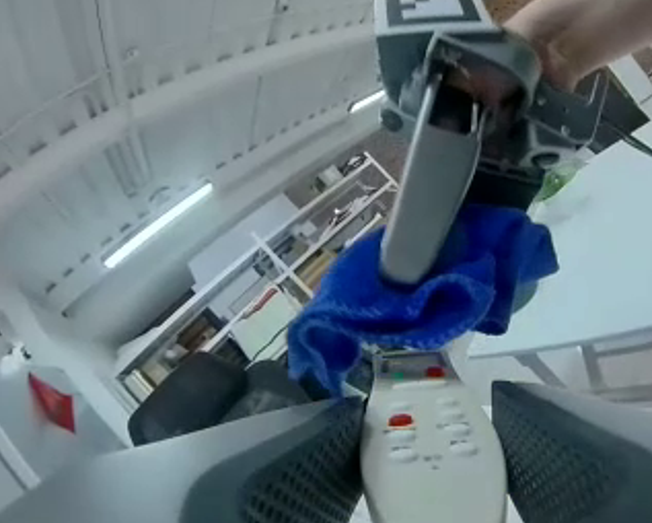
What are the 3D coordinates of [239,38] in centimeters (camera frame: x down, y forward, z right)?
(-172.0, 218.1, -78.5)

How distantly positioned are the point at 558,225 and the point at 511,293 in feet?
2.589

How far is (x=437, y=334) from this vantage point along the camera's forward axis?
0.116 m

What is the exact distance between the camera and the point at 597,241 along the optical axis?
480 mm

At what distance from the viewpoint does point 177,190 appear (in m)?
3.394

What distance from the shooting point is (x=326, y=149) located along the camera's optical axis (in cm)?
447.7

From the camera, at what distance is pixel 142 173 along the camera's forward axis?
8.622 feet

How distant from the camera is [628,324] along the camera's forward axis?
298mm

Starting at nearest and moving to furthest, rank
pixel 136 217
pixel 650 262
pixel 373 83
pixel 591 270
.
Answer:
pixel 650 262 < pixel 591 270 < pixel 136 217 < pixel 373 83

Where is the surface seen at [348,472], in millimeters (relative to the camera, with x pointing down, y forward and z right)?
(64, 86, 3)

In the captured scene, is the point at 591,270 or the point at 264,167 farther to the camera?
the point at 264,167

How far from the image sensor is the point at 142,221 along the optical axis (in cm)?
319.9

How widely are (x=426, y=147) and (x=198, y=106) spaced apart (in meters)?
2.965

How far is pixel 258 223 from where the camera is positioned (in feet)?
14.437

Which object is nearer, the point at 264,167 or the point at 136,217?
the point at 136,217

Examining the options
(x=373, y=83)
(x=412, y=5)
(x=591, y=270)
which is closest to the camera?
(x=412, y=5)

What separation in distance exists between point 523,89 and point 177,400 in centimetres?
95.5

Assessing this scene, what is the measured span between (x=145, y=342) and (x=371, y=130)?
4284mm

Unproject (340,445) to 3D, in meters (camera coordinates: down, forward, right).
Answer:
(0.053, 0.084, 0.002)

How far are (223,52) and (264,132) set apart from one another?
1538 millimetres

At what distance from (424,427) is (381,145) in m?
5.361

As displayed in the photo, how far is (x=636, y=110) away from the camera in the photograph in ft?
2.912

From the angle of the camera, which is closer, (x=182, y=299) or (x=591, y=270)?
(x=591, y=270)
